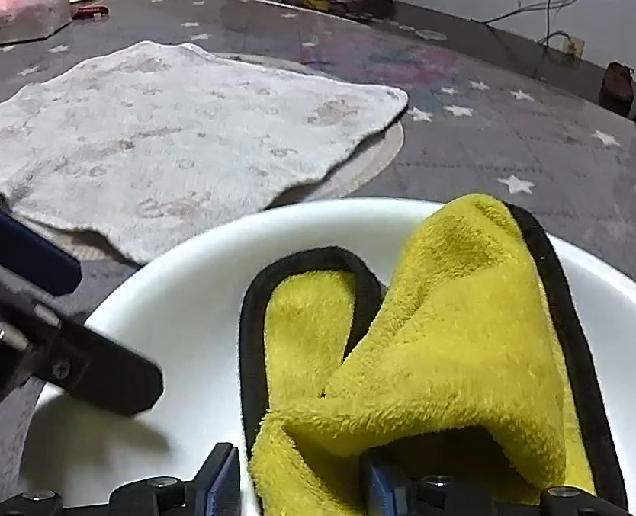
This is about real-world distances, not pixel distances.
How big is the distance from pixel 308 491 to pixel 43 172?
29.4cm

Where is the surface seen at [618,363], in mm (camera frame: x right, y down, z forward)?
(117, 39, 197)

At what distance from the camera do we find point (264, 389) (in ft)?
0.542

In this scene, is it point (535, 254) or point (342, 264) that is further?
point (342, 264)

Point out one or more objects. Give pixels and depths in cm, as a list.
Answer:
- pale printed towel (179, 138): 37.6 cm
- tissue pack (14, 9): 55.5 cm

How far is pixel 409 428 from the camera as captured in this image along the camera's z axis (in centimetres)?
12.0

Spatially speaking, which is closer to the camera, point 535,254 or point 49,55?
point 535,254

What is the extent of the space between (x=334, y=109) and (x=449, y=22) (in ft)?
7.050

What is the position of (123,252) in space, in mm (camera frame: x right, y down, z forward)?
(-91, -4, 259)

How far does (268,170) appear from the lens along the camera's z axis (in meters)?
0.347

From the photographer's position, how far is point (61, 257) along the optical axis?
20.9cm

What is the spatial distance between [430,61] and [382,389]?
0.491 metres

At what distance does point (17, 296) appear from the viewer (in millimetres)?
119

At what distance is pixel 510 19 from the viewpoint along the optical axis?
2.221 m

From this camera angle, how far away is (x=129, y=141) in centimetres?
36.5

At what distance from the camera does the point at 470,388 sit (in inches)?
4.83

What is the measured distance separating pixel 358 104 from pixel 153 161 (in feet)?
0.555

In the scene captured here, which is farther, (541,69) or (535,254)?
(541,69)
